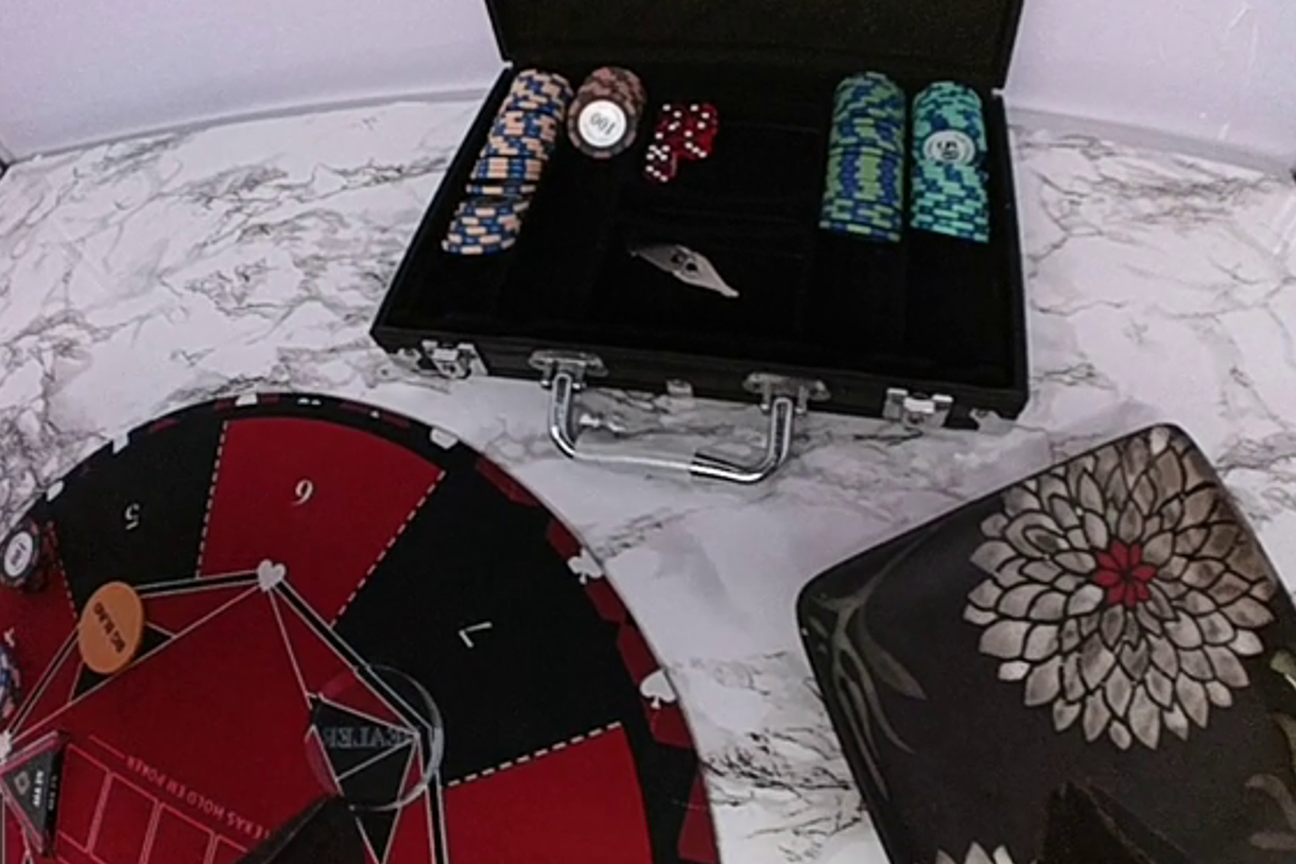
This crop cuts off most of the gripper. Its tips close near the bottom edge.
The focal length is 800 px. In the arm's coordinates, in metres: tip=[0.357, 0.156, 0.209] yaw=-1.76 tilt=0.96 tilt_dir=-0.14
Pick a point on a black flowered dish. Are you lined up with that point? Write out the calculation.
Black flowered dish: at (1089, 624)
Spot straight below the gripper: (746, 845)
Gap right in the picture ≈ 0.140 m
Gap up in the picture ≈ 0.073 m
Picture right, in the arm's axes = (cos(yaw), sin(yaw)) = (cos(-1.76), sin(-1.76)) = (-0.188, -0.982)
Picture up, in the arm's axes = (-sin(yaw), cos(yaw)) = (0.982, -0.188)
Move = gap right × picture right + gap up × picture up = 0.140 × (-0.188, -0.982) + 0.073 × (0.982, -0.188) = (0.045, -0.151) m
Goal = tip + move = (0.357, 0.156) + (0.045, -0.151) = (0.402, 0.005) m
Distance to move = √(0.045² + (-0.151)²) = 0.158 m
Lined up (within 0.02 m)? 0.158 ≥ 0.02, so no
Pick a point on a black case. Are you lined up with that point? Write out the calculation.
Black case: at (740, 1)
Spot straight below the gripper: (746, 845)
Gap right in the picture ≈ 0.019 m
Gap up in the picture ≈ 0.401 m
Picture right, in the arm's axes = (cos(yaw), sin(yaw)) = (cos(-1.76), sin(-1.76)) = (-0.188, -0.982)
Picture up, in the arm's axes = (-sin(yaw), cos(yaw)) = (0.982, -0.188)
Move = gap right × picture right + gap up × picture up = 0.019 × (-0.188, -0.982) + 0.401 × (0.982, -0.188) = (0.390, -0.094) m
Goal = tip + move = (0.357, 0.156) + (0.390, -0.094) = (0.747, 0.062) m
Distance to move = √(0.390² + (-0.094)²) = 0.401 m
Lined up (within 0.02 m)? 0.401 ≥ 0.02, so no
